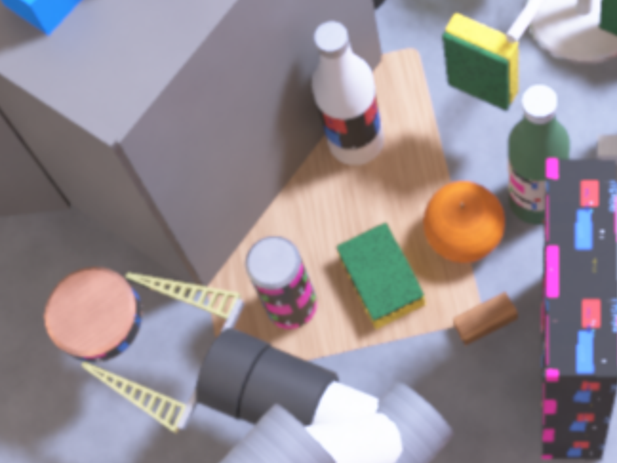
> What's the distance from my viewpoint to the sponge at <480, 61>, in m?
It's roughly 1.38m from the lens.
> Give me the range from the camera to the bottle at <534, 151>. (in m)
Somewhere near 1.38m.
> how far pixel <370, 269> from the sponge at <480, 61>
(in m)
Best guess: 0.25m.
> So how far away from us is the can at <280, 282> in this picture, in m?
Somewhere near 1.40m.
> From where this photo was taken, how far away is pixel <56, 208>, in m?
That's 1.59m.
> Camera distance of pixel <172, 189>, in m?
The camera is 1.35m from pixel <172, 189>.
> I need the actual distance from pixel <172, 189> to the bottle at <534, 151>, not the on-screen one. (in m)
approx 0.34m
